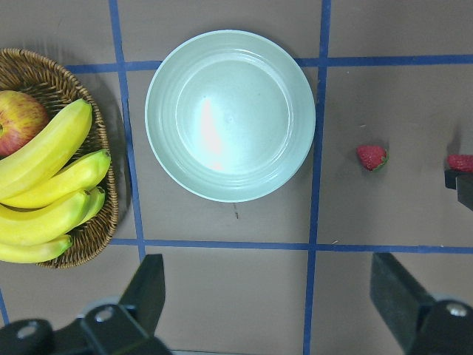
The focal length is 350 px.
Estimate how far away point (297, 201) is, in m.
0.450
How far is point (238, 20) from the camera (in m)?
0.388
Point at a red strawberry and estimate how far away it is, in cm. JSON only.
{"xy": [373, 155], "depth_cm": 39.6}
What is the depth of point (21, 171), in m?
0.373
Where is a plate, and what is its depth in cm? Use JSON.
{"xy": [230, 107], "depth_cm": 41.4}
